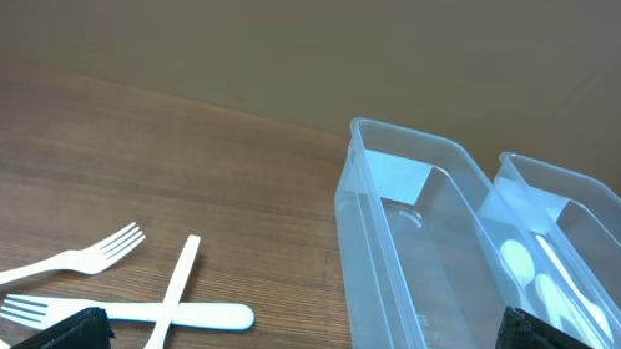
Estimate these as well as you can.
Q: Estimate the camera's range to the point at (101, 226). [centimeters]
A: 33.6cm from the camera.
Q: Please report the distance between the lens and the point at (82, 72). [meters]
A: Approximately 0.570m.
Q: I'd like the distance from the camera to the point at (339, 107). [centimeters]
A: That's 60.9cm.
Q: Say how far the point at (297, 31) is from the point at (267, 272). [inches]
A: Roughly 13.5in in a straight line.
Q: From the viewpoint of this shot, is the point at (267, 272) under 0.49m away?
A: Yep.
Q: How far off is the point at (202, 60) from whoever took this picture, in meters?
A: Roughly 0.567m from the viewpoint.
